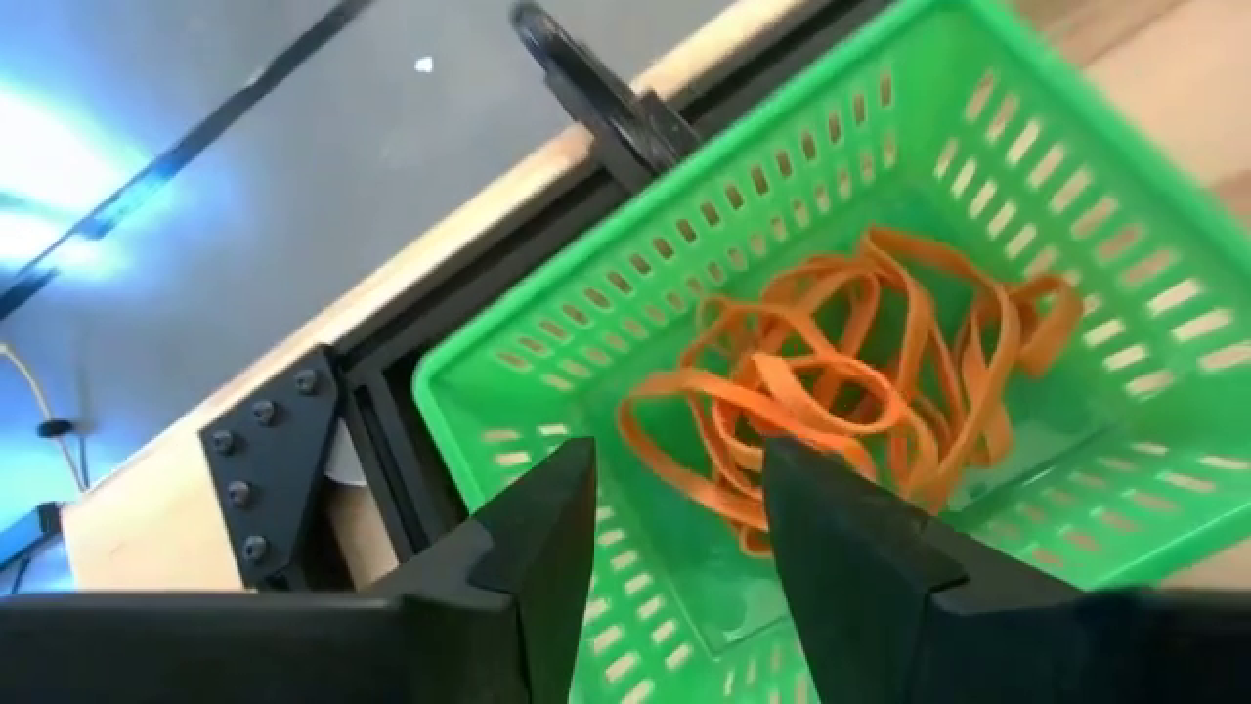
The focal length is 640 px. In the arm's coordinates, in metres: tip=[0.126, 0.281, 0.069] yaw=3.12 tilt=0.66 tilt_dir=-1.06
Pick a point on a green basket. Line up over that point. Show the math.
Green basket: at (978, 118)
Where the gripper would land: (750, 475)
Offset right in the picture: about 0.057 m
Offset up in the picture: about 0.077 m
Picture right, in the arm's axes = (cos(yaw), sin(yaw)) = (cos(3.12), sin(3.12)) = (-1.000, 0.022)
Picture up, in the arm's axes = (-sin(yaw), cos(yaw)) = (-0.022, -1.000)
Move = offset right * picture right + offset up * picture up = 0.057 * (-1.000, 0.022) + 0.077 * (-0.022, -1.000) = (-0.059, -0.076) m
New position = tip + move = (0.126, 0.281) + (-0.059, -0.076) = (0.067, 0.205) m
Length of the move = sqrt((-0.059)^2 + (-0.076)^2) = 0.096 m
Lined up before moving (within 0.02 m)? 0.096 >= 0.02, so no
